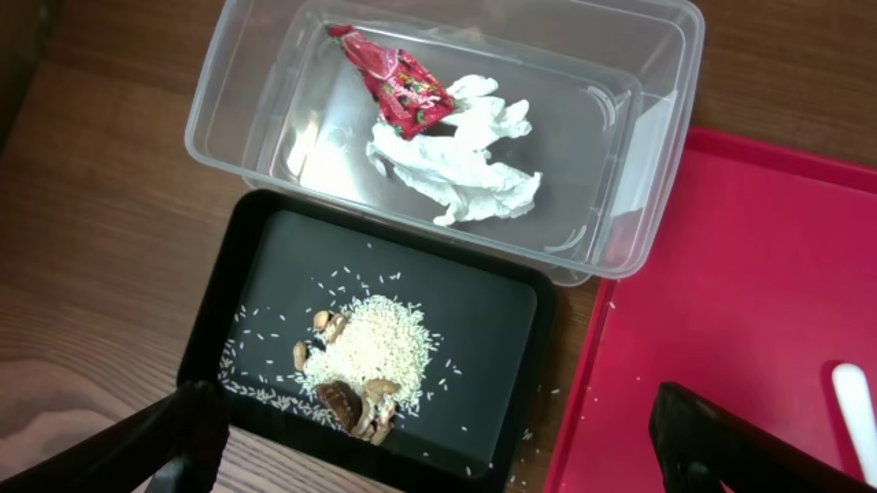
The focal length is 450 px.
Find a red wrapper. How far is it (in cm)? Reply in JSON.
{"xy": [415, 103], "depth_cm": 36.2}
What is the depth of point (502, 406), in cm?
36.2
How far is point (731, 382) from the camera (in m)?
0.346
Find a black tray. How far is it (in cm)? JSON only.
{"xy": [293, 241], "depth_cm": 39.3}
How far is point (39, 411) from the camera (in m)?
0.403
